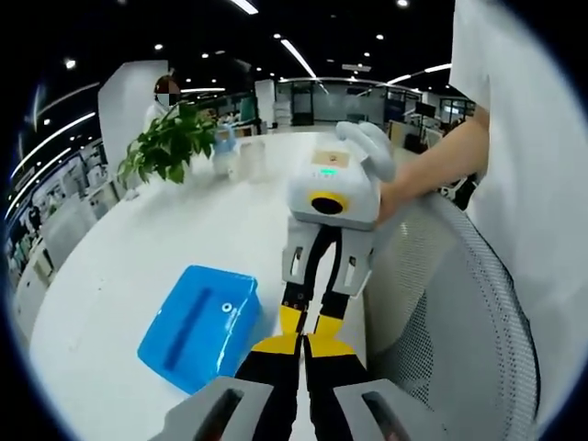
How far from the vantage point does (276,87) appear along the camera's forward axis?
13.713 ft

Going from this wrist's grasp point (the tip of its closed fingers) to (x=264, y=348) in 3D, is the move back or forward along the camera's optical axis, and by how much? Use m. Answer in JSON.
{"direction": "back", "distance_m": 0.032}

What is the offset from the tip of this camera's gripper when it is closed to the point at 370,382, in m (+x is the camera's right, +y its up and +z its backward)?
(0.020, 0.007, 0.063)

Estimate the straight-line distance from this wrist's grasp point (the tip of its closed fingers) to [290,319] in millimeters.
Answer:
50

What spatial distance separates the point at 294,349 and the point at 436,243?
23.2 centimetres

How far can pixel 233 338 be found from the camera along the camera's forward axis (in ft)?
0.60

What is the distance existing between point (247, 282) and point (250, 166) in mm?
452

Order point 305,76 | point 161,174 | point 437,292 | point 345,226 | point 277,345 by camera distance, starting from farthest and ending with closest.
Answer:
point 305,76 > point 161,174 > point 437,292 > point 345,226 > point 277,345

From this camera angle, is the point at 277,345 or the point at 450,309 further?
the point at 450,309

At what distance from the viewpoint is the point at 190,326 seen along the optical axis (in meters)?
0.23

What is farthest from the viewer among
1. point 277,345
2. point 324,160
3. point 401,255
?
point 401,255

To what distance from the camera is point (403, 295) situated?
25.0 cm

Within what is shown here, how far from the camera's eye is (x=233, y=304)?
26.4cm

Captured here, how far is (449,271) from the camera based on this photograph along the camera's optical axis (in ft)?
0.63

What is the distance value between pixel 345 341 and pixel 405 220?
20.4 centimetres

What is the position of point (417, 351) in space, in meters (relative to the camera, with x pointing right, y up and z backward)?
(0.150, -0.149, -0.194)

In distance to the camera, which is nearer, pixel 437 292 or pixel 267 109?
pixel 437 292

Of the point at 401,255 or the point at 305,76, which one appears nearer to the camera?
the point at 401,255

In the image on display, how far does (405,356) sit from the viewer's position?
0.665 ft

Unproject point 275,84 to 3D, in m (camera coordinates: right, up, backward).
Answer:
(-0.833, 4.345, -4.102)

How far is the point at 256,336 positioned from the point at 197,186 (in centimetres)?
63.7

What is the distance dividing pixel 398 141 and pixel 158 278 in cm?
425.9

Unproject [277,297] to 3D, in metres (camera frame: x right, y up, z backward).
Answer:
(-0.042, -0.087, -0.279)

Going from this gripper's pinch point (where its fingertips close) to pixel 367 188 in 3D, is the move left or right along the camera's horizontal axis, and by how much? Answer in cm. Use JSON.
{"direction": "right", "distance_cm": 3.6}

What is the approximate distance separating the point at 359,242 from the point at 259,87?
233.35 inches

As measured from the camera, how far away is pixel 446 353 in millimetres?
156

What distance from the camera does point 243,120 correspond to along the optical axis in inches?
61.40
